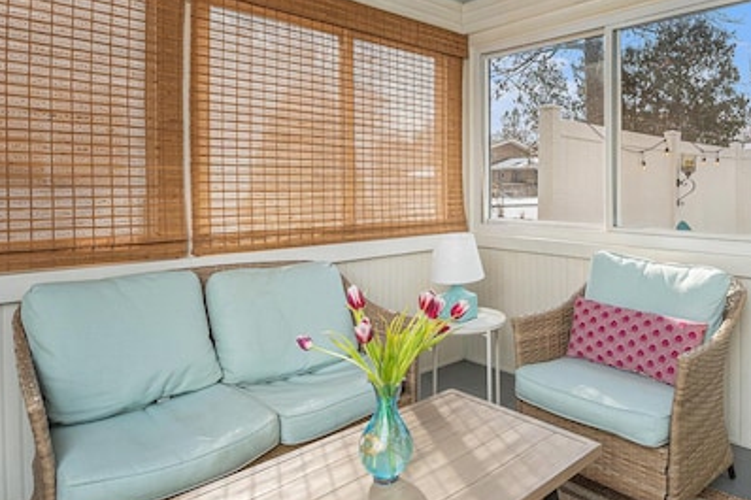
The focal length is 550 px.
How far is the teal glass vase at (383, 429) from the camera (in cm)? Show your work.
Edge pixels: (386, 386), (386, 484)
Actual span ≈ 26.9 cm
Span in pixels = 484 − 386 = 98 px
Distance from the camera = focal length × actual span / span in pixels = 550 × 26.9 / 98 = 151.0 cm
